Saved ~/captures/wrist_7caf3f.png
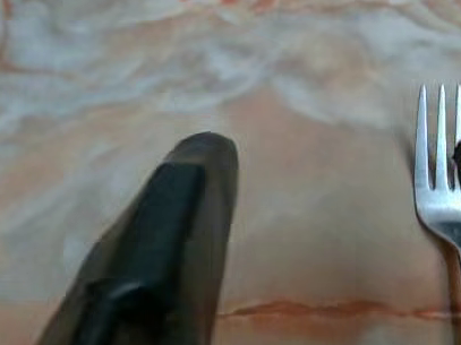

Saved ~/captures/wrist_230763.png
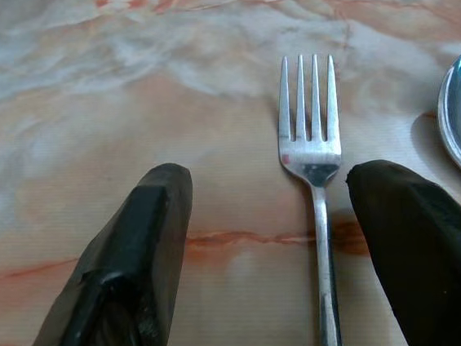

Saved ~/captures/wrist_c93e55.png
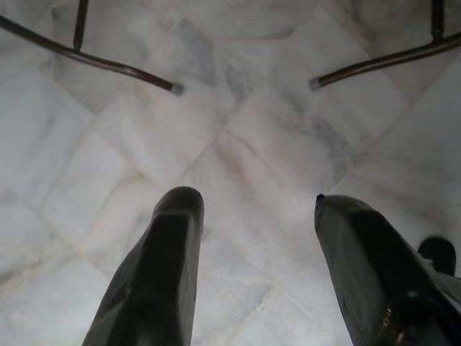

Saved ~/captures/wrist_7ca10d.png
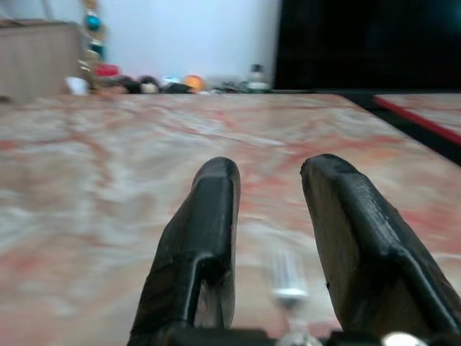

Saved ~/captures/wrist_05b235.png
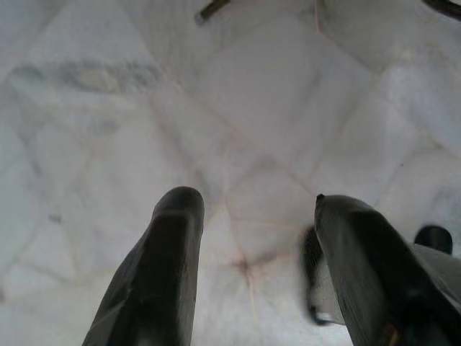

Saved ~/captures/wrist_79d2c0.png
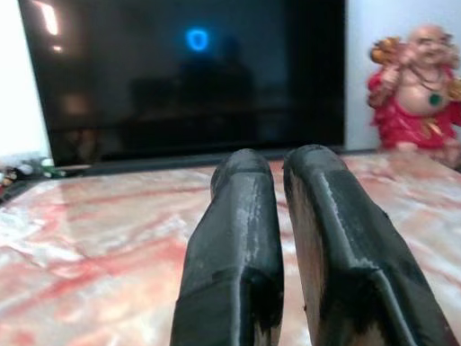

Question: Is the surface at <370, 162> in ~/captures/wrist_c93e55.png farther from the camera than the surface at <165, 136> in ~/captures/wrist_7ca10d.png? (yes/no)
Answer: Yes

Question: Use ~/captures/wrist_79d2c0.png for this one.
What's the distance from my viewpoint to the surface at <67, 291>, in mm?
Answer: 392 millimetres

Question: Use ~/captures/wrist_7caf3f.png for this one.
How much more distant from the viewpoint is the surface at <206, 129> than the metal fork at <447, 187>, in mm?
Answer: 34 millimetres

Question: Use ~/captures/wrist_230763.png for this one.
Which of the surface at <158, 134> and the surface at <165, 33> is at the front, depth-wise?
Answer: The surface at <158, 134>

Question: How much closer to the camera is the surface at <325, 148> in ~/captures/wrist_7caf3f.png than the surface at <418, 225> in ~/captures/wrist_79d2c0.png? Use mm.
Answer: 338 millimetres

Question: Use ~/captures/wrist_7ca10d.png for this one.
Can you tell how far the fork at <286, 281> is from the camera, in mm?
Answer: 251 millimetres

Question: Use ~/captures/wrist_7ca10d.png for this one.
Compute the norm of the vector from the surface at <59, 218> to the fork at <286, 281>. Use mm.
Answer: 258 millimetres

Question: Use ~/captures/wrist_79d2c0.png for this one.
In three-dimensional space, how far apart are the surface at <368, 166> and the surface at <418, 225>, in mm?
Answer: 297 millimetres

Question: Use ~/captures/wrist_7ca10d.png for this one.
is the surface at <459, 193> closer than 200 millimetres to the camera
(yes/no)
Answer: No

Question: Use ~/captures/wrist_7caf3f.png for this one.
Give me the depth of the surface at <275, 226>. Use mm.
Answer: 143 millimetres

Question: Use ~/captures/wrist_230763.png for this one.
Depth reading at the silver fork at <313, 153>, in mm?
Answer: 121 millimetres

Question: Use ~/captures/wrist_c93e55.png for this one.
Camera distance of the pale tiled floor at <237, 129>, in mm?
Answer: 698 millimetres

